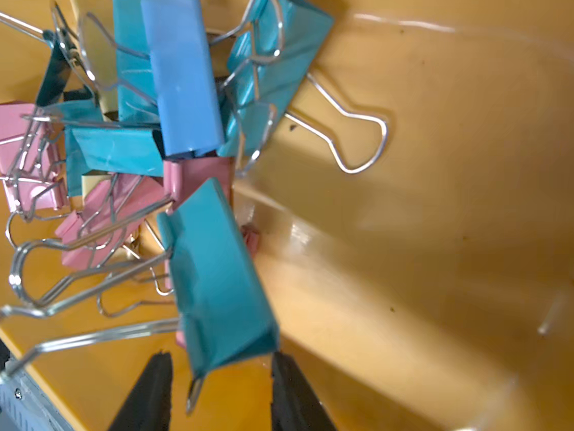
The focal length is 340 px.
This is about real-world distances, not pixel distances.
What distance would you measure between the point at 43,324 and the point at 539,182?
0.189m

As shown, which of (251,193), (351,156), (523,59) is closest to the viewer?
(523,59)

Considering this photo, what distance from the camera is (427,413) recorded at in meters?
0.129

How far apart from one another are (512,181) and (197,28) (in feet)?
0.325

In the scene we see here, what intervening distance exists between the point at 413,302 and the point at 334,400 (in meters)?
0.050

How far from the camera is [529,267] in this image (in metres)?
0.108

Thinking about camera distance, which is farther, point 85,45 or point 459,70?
point 85,45

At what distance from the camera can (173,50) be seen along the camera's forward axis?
102 mm

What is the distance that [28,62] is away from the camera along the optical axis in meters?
0.145

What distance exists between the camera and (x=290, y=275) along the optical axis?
0.465 ft

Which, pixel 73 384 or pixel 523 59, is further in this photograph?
pixel 73 384

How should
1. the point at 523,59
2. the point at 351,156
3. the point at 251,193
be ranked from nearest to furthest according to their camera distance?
1. the point at 523,59
2. the point at 351,156
3. the point at 251,193

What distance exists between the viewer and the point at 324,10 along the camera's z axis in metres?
0.110

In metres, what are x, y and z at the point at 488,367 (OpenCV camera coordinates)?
(0.057, 0.041, 0.118)

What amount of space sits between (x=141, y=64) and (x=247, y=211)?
6.8cm

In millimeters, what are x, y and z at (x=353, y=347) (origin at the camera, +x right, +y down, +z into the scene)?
(22, 44, 137)

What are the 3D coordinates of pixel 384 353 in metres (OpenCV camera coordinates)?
(0.032, 0.044, 0.132)

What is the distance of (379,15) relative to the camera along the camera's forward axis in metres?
0.105

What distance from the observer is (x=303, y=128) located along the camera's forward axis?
0.125m

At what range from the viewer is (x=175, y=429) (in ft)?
0.413

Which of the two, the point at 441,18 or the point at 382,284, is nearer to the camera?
the point at 441,18

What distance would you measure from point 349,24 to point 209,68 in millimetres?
46

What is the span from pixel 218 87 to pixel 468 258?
91mm
